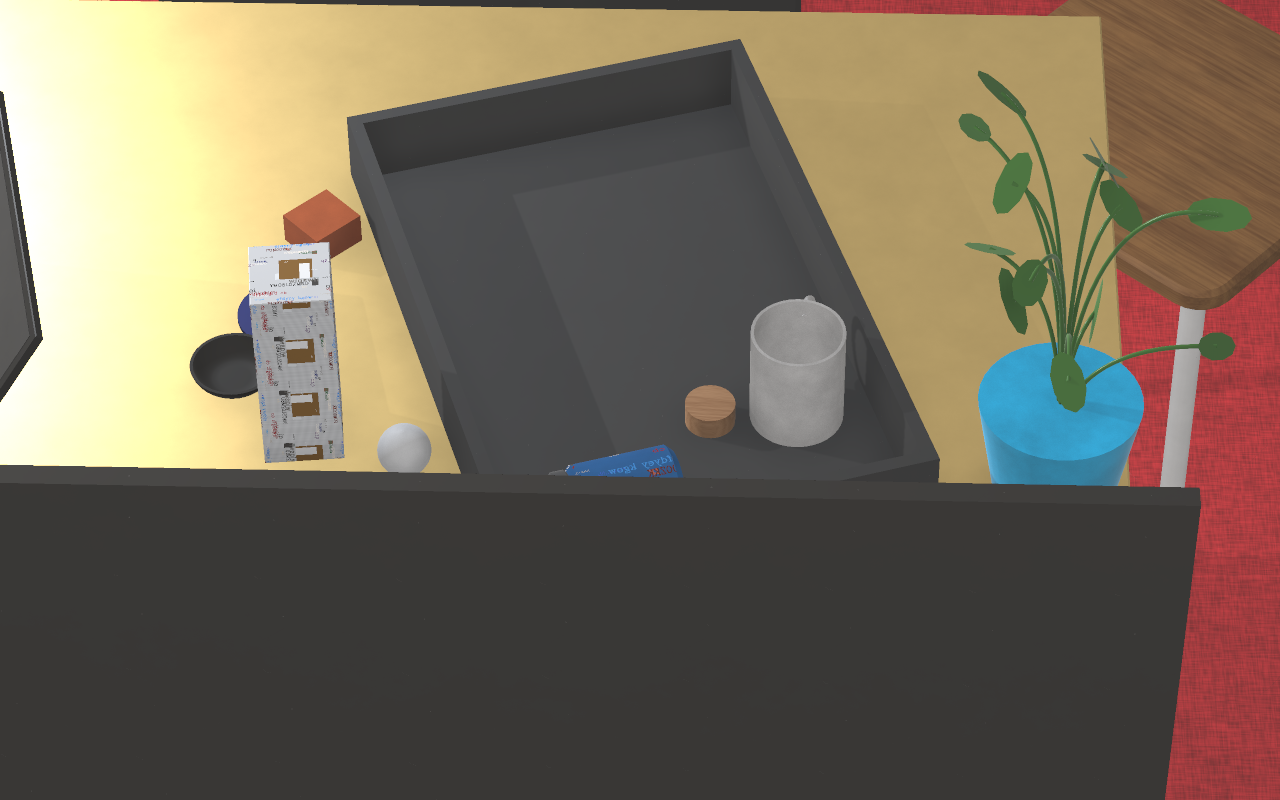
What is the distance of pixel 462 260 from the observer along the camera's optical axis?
4216 mm

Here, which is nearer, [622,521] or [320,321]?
[622,521]

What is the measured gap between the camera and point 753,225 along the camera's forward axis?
4.248 metres

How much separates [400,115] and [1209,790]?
129.0 cm

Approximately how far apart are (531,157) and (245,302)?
13.29 inches

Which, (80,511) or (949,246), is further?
(949,246)

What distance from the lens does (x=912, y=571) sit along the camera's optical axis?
3523 millimetres

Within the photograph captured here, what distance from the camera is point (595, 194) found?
4.280m

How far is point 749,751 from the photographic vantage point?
3.690 metres

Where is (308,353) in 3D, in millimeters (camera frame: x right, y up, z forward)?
(-298, 42, 3936)

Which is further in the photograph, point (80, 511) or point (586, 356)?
point (586, 356)

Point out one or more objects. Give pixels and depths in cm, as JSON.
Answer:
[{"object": "ball", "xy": [404, 448], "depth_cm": 398.4}, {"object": "box", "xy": [296, 352], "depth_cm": 393.4}]

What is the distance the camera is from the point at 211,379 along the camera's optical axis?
410.3cm

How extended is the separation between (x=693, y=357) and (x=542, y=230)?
227mm

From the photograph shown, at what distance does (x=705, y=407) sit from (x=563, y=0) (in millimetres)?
1398

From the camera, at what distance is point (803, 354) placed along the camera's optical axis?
4071mm

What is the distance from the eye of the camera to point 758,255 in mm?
4218

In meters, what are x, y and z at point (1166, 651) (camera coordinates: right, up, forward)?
(0.430, -0.205, 3.582)
